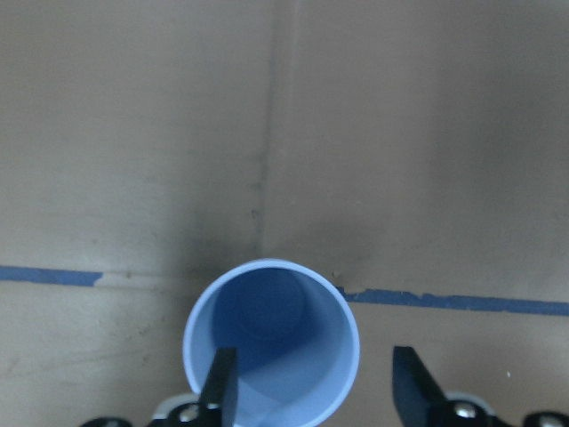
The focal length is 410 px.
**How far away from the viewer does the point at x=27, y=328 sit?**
around 11.0 inches

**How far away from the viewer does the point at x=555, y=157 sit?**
around 11.7 inches

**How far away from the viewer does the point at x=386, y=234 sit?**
around 11.5 inches

